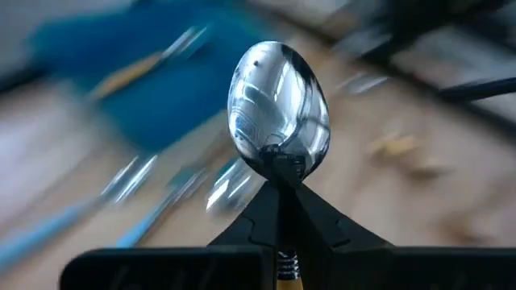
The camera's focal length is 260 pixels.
Question: Determine the physical width of the spoon at pixel (278,120). Use cm. Number only.
Answer: 4.2

Question: Tell me the distance from the viewpoint to the spoon at pixel (278,120). Use cm. Number only.
Answer: 10.6

